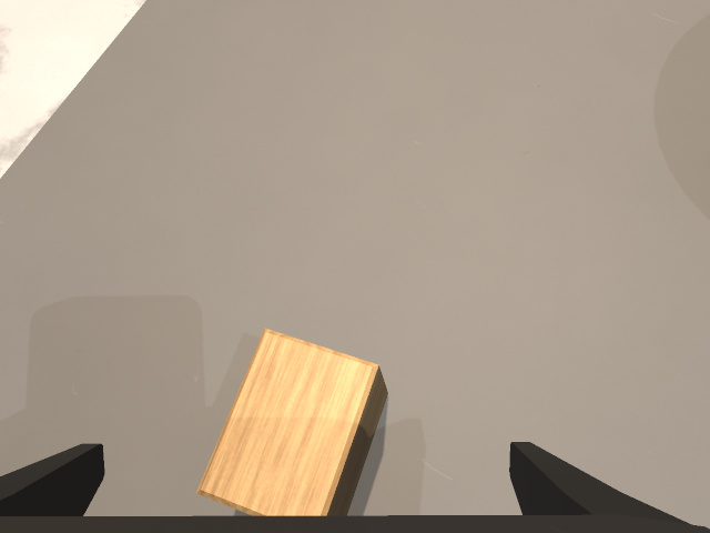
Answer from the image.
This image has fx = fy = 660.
lens-to-block located at 296,431 distance: 147 mm
range to pixel 195,200: 213 mm
depth at pixel 130,219: 213 mm
